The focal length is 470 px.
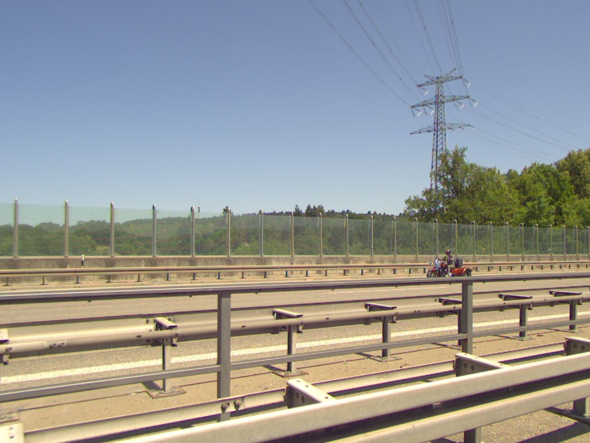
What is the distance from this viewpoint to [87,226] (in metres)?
21.8

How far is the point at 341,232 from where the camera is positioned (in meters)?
29.9

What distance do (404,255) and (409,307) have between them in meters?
27.1

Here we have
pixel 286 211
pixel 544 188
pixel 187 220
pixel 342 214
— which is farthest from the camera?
pixel 544 188

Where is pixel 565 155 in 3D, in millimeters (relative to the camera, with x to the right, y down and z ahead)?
(38911, -9042, 69369)

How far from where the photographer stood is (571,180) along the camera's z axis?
227 feet

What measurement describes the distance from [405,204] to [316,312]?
70.4 meters

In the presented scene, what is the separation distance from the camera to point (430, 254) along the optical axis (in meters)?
33.4

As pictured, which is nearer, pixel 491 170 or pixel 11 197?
pixel 11 197

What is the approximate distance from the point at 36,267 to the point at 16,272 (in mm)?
740

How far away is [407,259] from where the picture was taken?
106 feet

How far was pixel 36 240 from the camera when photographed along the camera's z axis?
20.7m

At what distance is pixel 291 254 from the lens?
89.9 ft

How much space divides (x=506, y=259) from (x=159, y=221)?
26.2 metres

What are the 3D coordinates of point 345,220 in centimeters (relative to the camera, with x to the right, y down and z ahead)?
(310, -3, 2963)

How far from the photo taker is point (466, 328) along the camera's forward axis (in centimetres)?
764

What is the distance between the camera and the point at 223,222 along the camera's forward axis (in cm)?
2562

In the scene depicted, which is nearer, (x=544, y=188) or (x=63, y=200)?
(x=63, y=200)

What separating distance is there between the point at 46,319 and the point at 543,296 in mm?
9331

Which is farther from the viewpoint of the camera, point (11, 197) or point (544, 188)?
point (544, 188)

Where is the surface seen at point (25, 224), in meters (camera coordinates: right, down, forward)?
(-11.78, 0.12, 20.46)

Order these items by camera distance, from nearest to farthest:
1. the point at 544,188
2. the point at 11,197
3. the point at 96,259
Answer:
the point at 11,197 → the point at 96,259 → the point at 544,188

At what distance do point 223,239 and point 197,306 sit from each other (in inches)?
570
